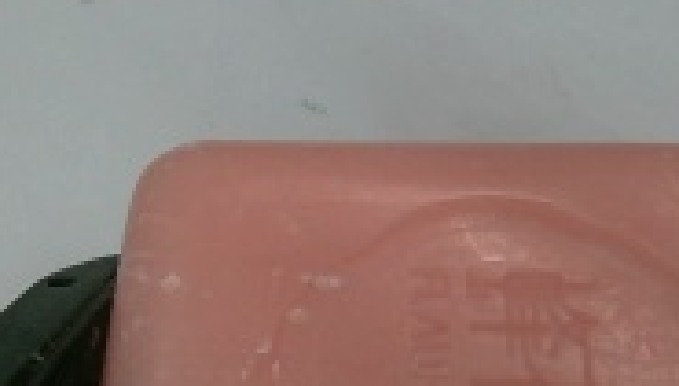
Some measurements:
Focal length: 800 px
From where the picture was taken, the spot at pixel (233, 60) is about 0.159 metres away.
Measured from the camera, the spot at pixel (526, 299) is 0.075 metres away.
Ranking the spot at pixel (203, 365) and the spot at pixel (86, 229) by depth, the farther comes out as the spot at pixel (86, 229).
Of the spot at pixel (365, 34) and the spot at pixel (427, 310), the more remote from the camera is the spot at pixel (365, 34).
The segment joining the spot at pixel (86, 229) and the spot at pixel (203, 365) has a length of 0.076 metres.
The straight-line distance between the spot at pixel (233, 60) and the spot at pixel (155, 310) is 0.088 metres.
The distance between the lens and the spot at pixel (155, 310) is 0.079 metres.
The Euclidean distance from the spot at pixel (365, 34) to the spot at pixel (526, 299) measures 0.095 metres.
